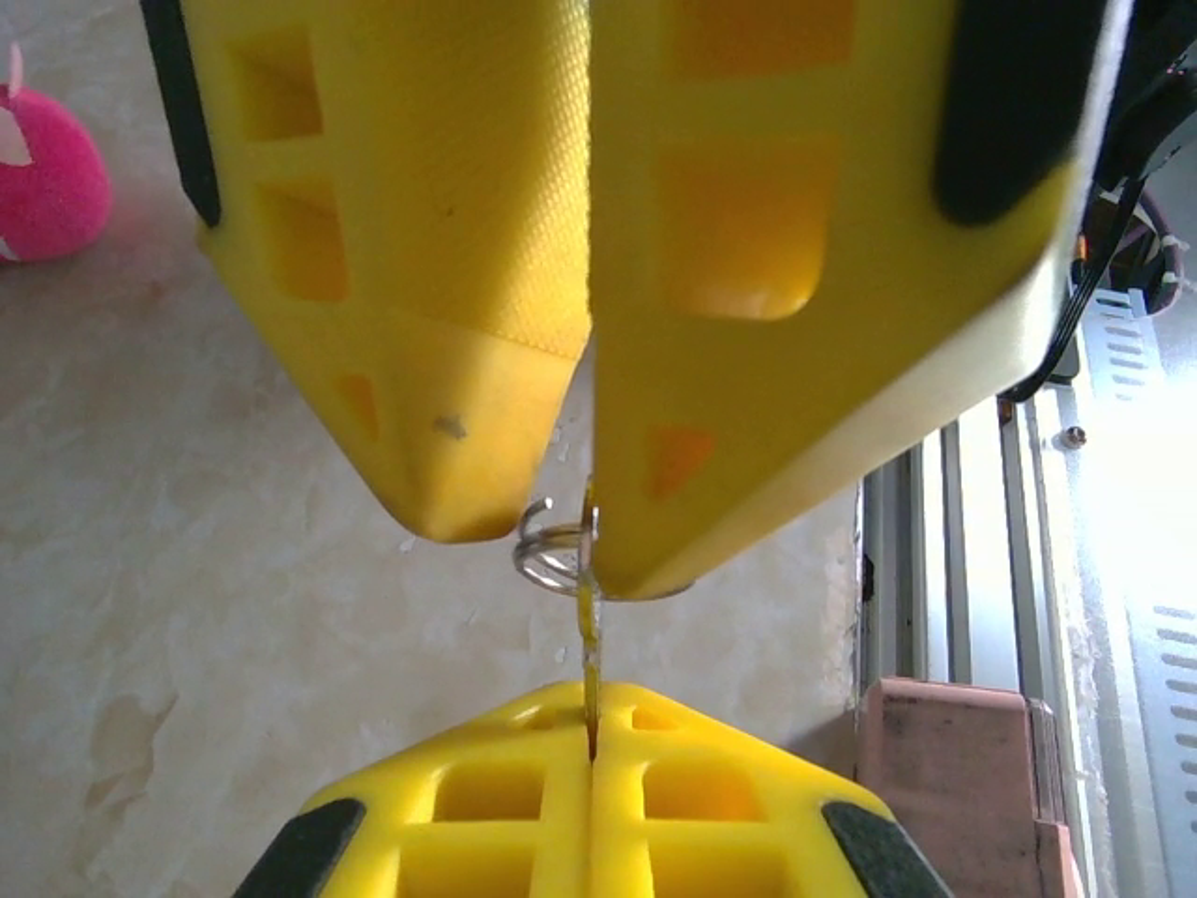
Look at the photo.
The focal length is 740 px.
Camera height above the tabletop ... 304 millimetres
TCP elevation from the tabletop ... 205 millimetres
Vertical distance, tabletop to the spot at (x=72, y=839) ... 0 millimetres
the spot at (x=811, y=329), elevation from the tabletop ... 271 millimetres
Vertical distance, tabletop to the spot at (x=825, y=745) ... 0 millimetres
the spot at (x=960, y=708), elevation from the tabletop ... 54 millimetres
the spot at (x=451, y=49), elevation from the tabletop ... 265 millimetres
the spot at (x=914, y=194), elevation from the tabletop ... 278 millimetres
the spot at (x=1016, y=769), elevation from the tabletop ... 59 millimetres
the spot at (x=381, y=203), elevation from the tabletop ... 261 millimetres
